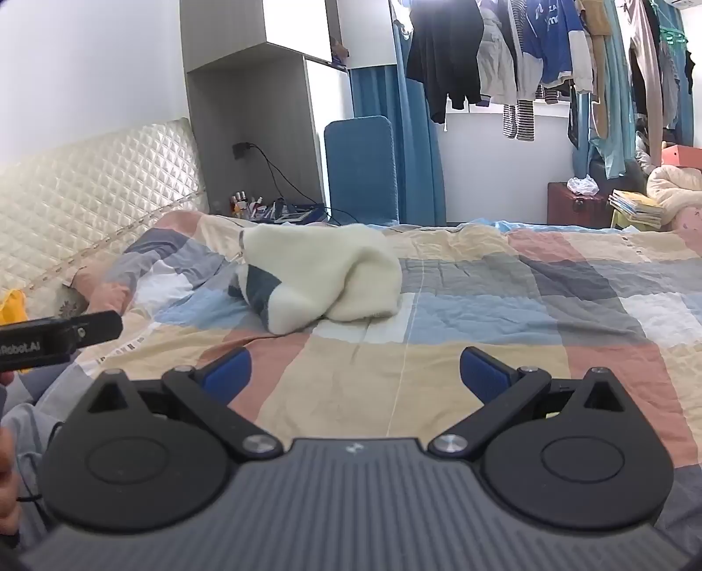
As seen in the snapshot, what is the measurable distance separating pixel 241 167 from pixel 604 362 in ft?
5.68

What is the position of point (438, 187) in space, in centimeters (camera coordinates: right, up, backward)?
(58.4, 60.5, -221.4)

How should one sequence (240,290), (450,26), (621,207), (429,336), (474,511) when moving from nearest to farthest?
(474,511) → (429,336) → (240,290) → (450,26) → (621,207)

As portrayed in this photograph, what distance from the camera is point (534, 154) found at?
78.91 inches

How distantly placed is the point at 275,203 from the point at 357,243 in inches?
41.93

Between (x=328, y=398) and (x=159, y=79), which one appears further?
(x=159, y=79)

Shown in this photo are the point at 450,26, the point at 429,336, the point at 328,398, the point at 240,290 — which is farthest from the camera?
the point at 450,26

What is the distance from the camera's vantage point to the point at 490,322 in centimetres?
51.1

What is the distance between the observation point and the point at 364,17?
172.3 centimetres

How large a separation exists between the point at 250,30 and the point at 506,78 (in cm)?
125.4

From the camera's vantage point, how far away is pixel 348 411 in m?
0.40

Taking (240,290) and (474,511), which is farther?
(240,290)

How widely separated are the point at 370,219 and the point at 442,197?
2.914 feet

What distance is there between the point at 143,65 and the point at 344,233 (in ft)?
4.13

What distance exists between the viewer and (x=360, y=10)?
1702mm

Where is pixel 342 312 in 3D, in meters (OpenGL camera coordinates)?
(-0.025, -0.072, -0.595)

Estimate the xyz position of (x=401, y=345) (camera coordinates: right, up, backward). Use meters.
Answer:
(0.071, -0.115, -0.502)

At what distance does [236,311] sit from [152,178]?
794mm

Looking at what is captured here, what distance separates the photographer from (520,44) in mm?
1236

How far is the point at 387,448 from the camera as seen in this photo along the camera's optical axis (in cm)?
5.6

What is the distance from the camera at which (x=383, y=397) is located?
0.41 meters

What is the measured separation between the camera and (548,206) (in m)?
2.08

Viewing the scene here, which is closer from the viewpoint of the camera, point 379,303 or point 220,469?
point 220,469
